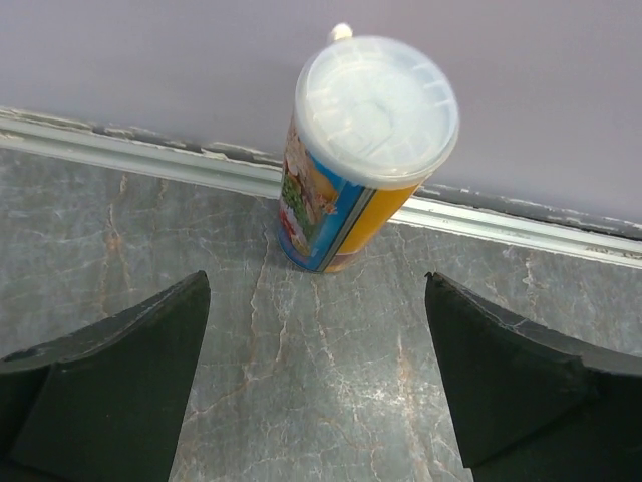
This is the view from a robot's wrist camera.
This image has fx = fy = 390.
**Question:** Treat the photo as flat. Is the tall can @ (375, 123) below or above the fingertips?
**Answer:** Above.

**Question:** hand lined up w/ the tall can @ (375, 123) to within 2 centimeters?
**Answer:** No.

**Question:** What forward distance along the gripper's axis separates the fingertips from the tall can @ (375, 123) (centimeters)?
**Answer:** 4.6 centimeters.

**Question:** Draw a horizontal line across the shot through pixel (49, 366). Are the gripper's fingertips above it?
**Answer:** Yes.

